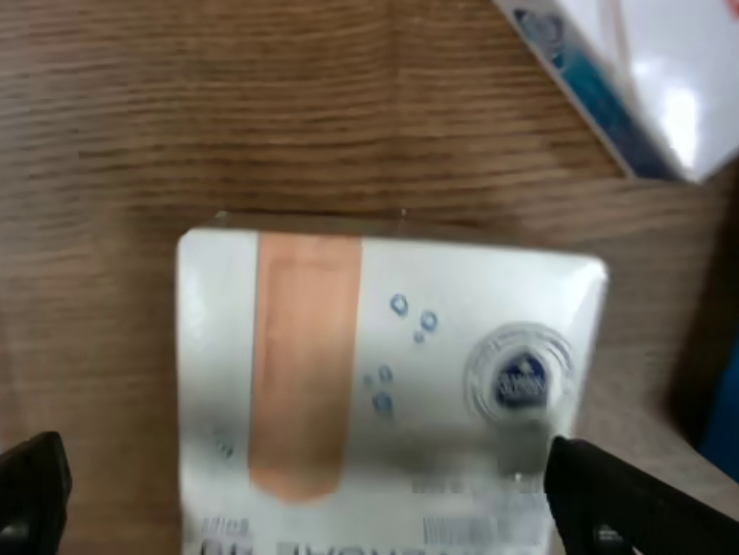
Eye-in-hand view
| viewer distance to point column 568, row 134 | 5.0in |
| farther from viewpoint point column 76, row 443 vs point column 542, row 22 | Point column 76, row 443 |
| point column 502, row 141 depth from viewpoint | 4.9in |
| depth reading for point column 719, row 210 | 5.3in |
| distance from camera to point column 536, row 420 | 4.0in |
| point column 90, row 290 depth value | 4.8in |
